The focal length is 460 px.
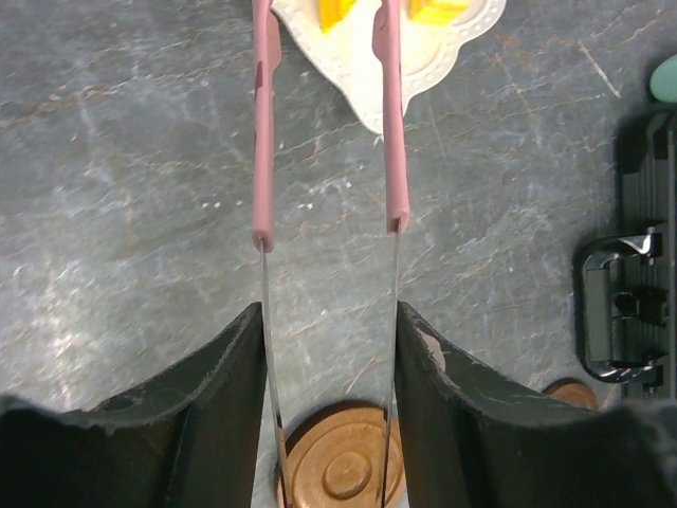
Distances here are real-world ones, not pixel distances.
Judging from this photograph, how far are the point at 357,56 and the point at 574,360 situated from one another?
34.0 centimetres

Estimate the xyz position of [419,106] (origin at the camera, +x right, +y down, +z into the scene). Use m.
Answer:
(0.058, -0.106, 0.329)

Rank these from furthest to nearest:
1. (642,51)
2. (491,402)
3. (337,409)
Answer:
(642,51), (337,409), (491,402)

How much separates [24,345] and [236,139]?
0.169 meters

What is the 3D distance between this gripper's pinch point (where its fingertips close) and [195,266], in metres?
0.160

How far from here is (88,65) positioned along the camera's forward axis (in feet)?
0.808

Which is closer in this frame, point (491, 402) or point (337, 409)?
point (491, 402)

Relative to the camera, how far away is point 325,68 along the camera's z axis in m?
0.277

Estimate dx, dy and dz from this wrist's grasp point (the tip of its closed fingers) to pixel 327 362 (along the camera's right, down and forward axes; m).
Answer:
(-0.005, 0.059, 0.180)

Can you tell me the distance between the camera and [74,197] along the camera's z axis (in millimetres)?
253

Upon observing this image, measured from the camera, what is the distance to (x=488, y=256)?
0.373 m

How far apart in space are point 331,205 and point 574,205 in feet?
0.759

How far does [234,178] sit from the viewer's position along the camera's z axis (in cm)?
28.5

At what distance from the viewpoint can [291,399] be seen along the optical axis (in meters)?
0.322

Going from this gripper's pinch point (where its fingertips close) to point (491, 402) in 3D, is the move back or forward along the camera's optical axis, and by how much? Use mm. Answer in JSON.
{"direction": "back", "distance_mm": 77}

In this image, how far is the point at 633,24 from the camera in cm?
40.1

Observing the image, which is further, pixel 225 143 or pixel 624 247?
pixel 624 247

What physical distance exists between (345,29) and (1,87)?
0.197 meters

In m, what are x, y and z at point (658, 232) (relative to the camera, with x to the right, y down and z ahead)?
(0.266, -0.018, 0.379)

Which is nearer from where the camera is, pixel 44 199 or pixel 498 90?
pixel 44 199

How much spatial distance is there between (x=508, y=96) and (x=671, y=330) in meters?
0.250

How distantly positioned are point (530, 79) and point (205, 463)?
382mm

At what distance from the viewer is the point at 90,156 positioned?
25.3 centimetres

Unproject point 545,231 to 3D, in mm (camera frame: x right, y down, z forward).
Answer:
(178, -19, 394)

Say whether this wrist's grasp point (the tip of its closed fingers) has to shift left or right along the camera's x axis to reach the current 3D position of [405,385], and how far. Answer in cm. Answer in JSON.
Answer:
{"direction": "right", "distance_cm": 1.9}

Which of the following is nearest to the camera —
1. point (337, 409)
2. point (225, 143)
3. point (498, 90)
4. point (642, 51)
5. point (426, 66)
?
point (225, 143)

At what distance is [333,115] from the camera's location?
1.001 ft
